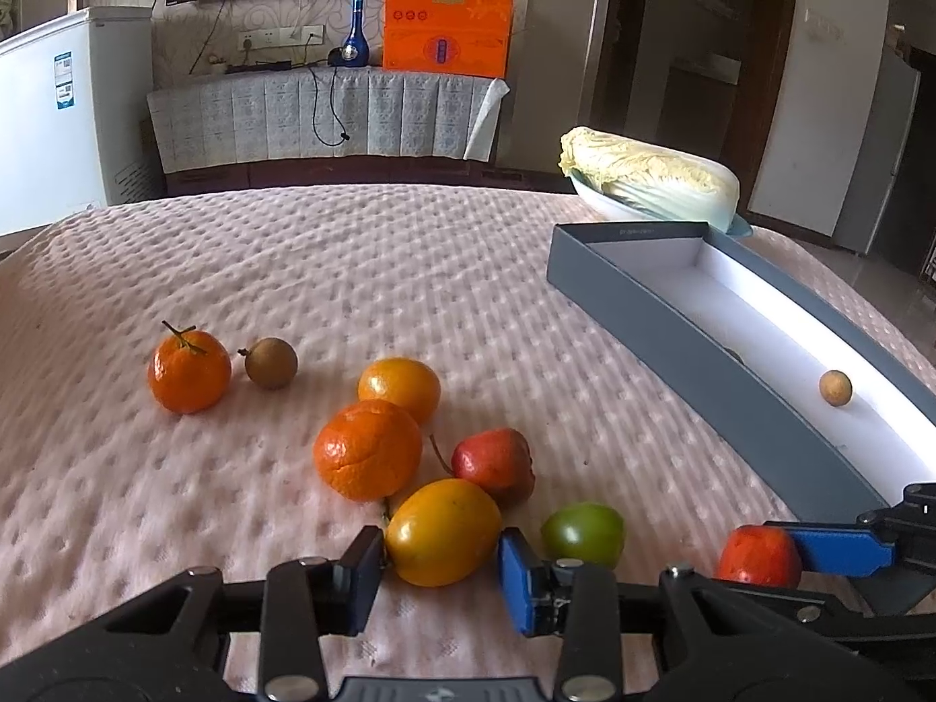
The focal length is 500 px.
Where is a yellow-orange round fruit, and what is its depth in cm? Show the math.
Position in the image: (366, 453)
Opposite edges: (332, 488), (408, 413)
Span in the image = √((408 − 332)² + (488 − 413)²) = 107 px
Physical span ≈ 3.8 cm
Distance = focal length × physical span ÷ span in the image = 500 × 3.8 ÷ 107 = 17.8 cm
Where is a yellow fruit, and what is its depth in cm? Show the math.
Position in the image: (441, 536)
Opposite edges: (396, 572), (488, 495)
Span in the image = √((488 − 396)² + (572 − 495)²) = 120 px
Physical span ≈ 3.7 cm
Distance = focal length × physical span ÷ span in the image = 500 × 3.7 ÷ 120 = 15.4 cm
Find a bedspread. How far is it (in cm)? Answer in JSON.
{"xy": [56, 493], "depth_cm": 16.7}
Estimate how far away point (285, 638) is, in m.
0.072
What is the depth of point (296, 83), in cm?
130.8
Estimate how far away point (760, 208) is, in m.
2.156
